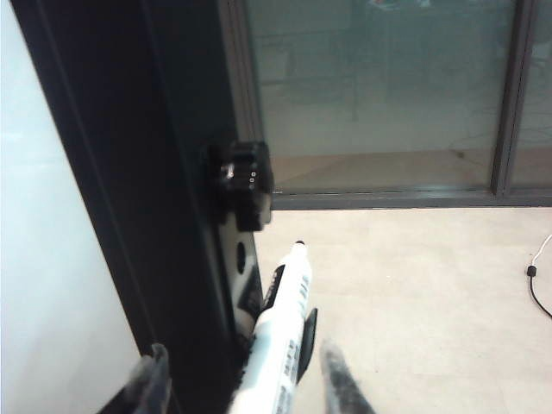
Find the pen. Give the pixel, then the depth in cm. x=284, y=329, 10.6 cm
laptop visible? no
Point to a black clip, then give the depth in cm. x=243, y=182, 8.6 cm
